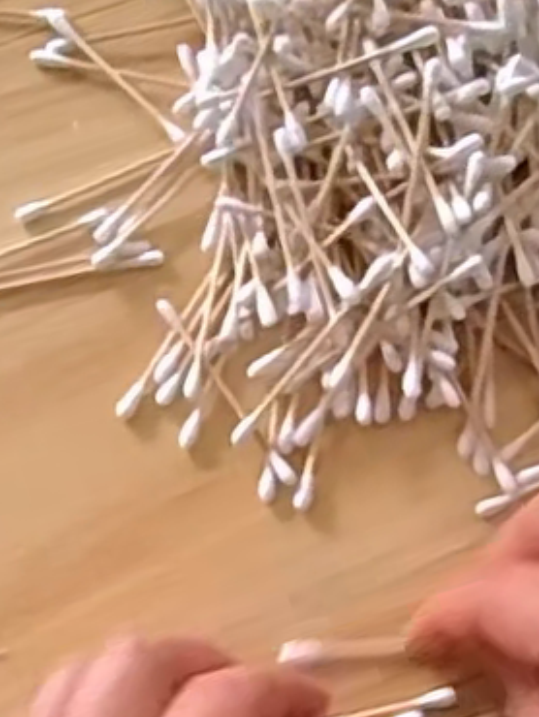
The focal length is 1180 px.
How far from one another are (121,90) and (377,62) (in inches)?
3.53

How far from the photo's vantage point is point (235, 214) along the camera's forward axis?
36.7 cm

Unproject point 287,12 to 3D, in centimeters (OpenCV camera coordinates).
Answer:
(0.6, -11.0, 37.6)

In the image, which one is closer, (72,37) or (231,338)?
(231,338)

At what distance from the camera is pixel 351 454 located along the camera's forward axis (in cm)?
35.5

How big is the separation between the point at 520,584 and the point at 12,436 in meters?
0.157

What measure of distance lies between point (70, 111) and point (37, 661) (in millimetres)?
183

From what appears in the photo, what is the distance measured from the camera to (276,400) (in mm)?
357

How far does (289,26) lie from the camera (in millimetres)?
383

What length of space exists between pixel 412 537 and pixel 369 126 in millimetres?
126

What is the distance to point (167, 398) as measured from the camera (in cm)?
35.8

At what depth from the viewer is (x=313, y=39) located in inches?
14.99

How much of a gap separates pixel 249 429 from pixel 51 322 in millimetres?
72

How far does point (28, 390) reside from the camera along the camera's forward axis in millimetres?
360

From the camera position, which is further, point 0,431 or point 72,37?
point 72,37

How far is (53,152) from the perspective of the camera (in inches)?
15.44

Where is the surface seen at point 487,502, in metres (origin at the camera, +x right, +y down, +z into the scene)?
(0.063, 0.042, 0.349)

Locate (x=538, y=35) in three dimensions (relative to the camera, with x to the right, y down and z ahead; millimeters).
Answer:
(83, -100, 371)

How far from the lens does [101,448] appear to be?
35.5 centimetres

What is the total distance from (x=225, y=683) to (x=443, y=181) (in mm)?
163
